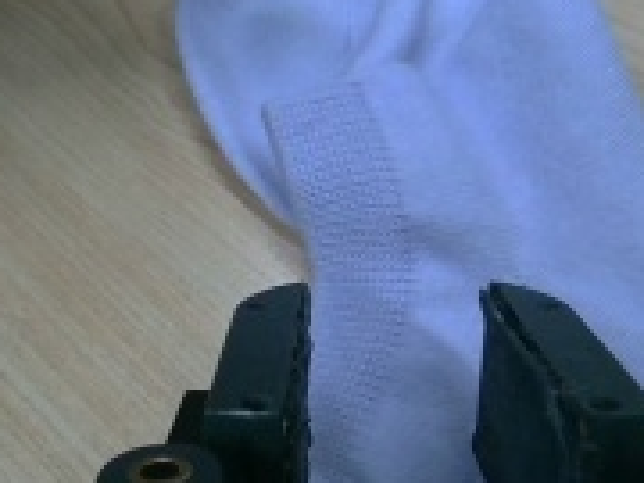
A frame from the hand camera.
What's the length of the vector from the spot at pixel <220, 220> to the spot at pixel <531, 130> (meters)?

About 0.057 meters apart.

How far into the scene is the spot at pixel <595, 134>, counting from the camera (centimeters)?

Somewhere near 11.7 centimeters.

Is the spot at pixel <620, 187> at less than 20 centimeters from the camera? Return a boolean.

true

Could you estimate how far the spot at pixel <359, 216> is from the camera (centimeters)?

I'd say 10.8 centimeters.

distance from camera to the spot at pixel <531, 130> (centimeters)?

Maybe 12.6 centimeters.

